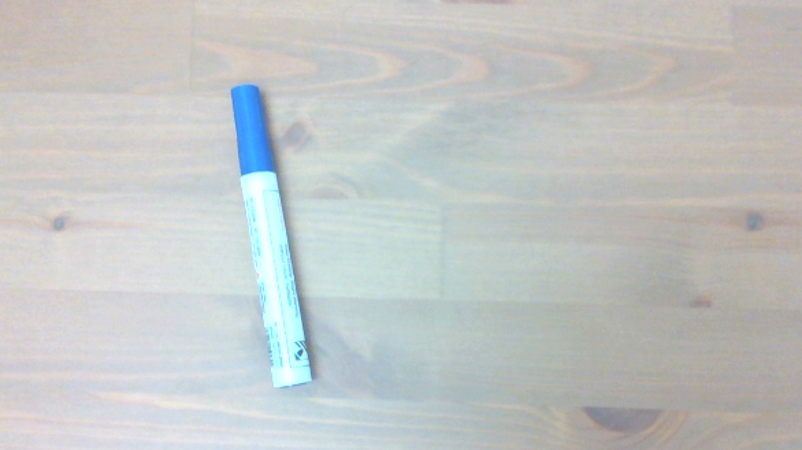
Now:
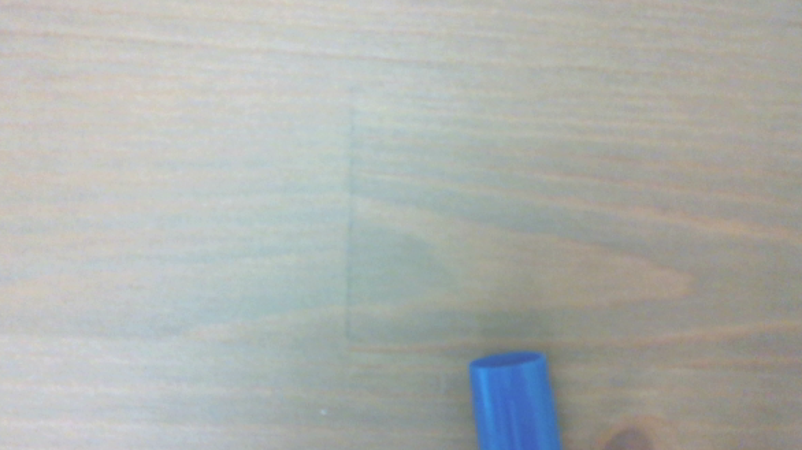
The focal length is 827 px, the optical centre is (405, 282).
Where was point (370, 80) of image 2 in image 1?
out of view
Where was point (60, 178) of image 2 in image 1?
[85, 34]
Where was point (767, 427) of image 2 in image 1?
[347, 120]
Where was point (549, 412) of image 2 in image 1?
[258, 104]
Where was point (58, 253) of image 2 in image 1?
[82, 61]
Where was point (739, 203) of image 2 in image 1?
[332, 38]
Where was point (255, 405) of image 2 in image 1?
[154, 117]
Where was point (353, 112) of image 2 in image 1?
[192, 8]
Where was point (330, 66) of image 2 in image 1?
out of view
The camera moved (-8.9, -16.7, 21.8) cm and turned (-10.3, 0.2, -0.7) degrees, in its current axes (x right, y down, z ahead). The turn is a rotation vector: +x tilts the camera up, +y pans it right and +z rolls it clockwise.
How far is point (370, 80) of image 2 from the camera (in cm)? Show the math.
Same point in image 1: out of view, so can't triangulate
Depth by eye ≈ 13.9 cm
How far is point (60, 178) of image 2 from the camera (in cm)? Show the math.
Same point in image 1: (85, 34)
Lens distortion: small
With the camera's turn undone = (85, 34) rotated by (10.3, -0.2, 0.7) degrees = (62, -144)
Parallax in y = -144 - 178 = -322 px
Pixels from centre = -144 - 282 = -426 px
Depth = (focal length · move down - pixels from centre · move ahead) / parallax = (827 · (-16.7) - (-426) · 21.8) / (-322) = (-13810.9 - (-9286.8)) / (-322) = -4524.1 / (-322) = 14.1 cm
